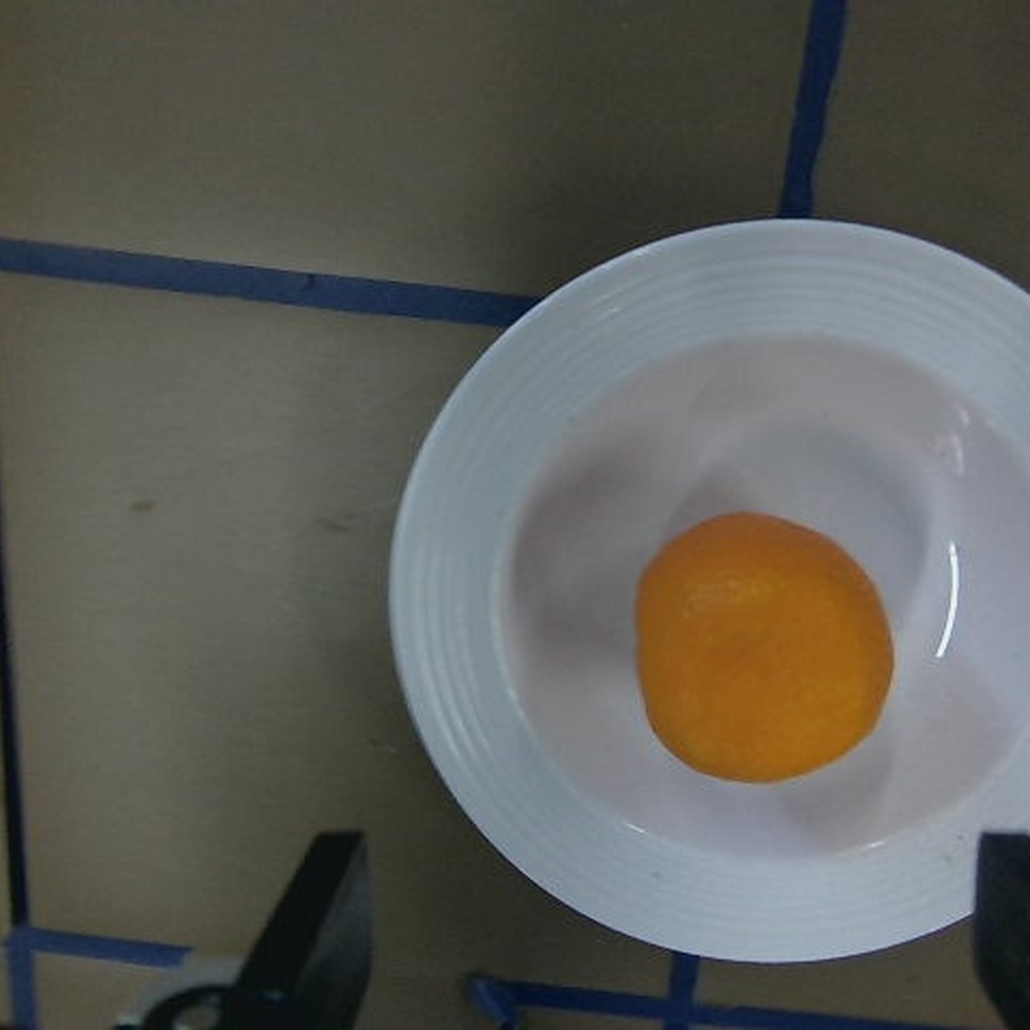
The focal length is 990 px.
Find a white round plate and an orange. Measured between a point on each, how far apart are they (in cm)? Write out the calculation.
White round plate: pixel (846, 380), depth ≈ 30.3 cm
Orange: pixel (764, 634), depth ≈ 27.8 cm
Difference across the image ≈ 8.0 cm
Depth difference = 30.3 − 27.8 = 2.5 cm
Total distance = √(difference across the image² + depth difference²) = √(8.0² + 2.5²) = 8.4 cm
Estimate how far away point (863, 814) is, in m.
0.34
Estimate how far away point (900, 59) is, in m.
0.30
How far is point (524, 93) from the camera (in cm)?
30.9
